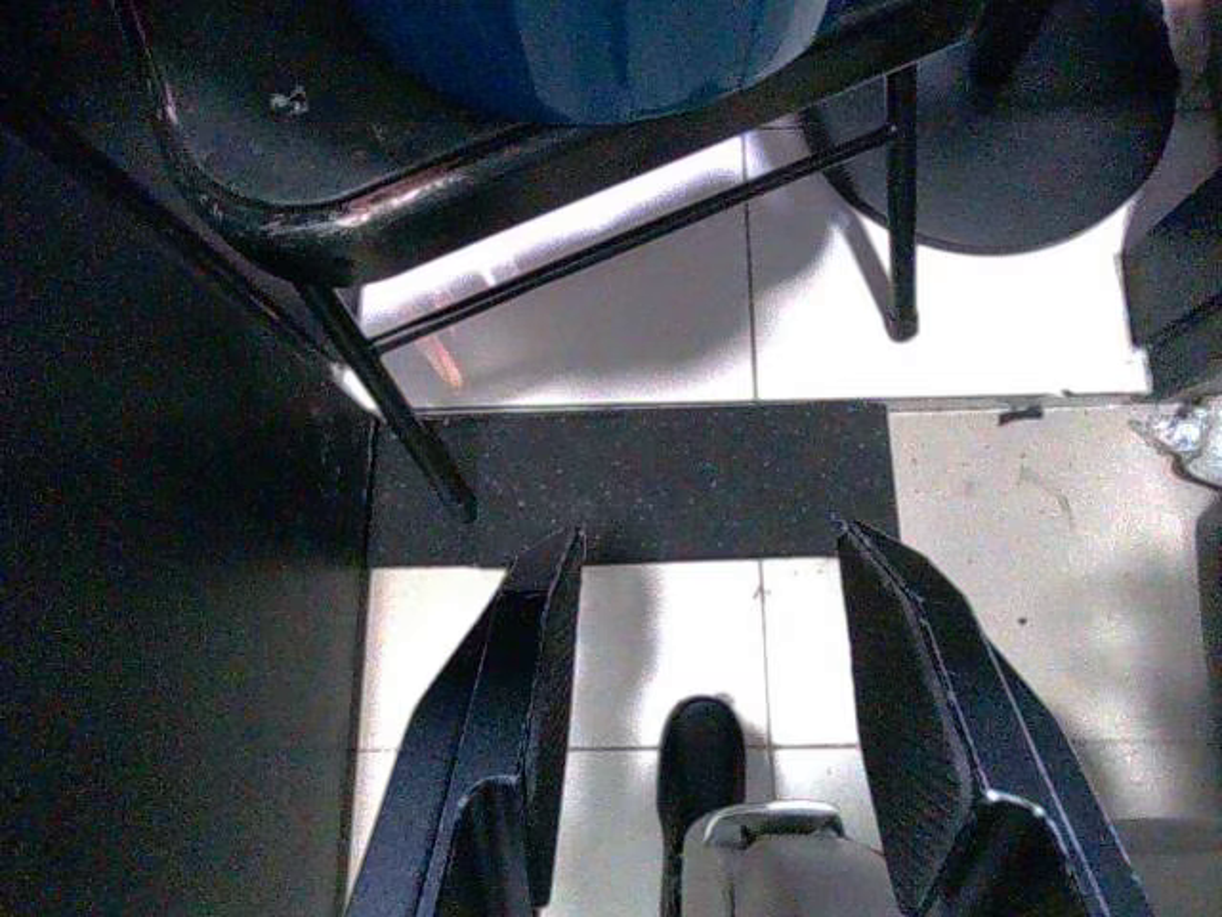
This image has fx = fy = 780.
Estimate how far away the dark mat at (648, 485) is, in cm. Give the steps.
True span: about 43.9 cm
Endpoints: (378, 494), (890, 477)
Span in the image = sqrt((890 - 378)^2 + (494 - 477)^2) = 512 px
Distance = focal length * true span / span in the image = 780 * 43.9 / 512 = 66.9 cm
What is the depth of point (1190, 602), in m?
0.64
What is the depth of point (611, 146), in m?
0.31
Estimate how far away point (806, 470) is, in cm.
65.7
